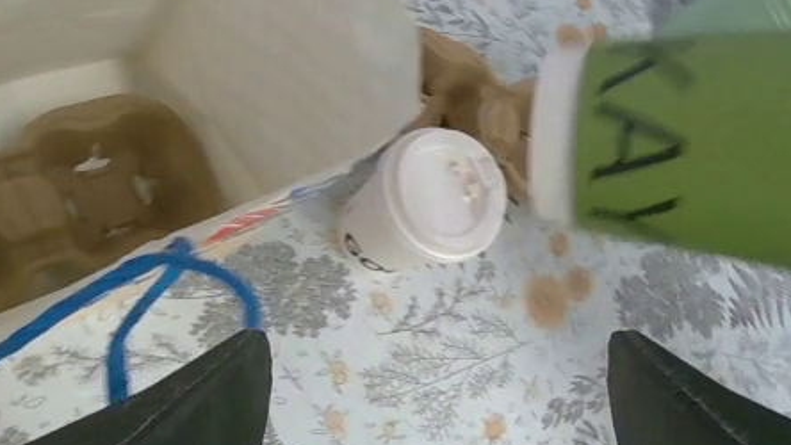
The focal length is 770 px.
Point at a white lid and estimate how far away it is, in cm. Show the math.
Position in the image: (446, 184)
Endpoints: (425, 128), (468, 256)
Size in the image = √((468 - 425)² + (256 - 128)²) = 135 px
Physical size ≈ 8.6 cm
Distance from the camera = focal length · physical size / size in the image = 770 · 8.6 / 135 = 49.1 cm
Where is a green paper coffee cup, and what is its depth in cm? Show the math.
Position in the image: (761, 146)
Endpoints: (748, 32), (748, 258)
Size in the image = 258 - 32 = 226 px
Physical size ≈ 7.0 cm
Distance from the camera = focal length · physical size / size in the image = 770 · 7.0 / 226 = 23.8 cm
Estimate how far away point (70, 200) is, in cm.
46.8
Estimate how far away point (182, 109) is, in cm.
49.5
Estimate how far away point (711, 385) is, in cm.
11.0
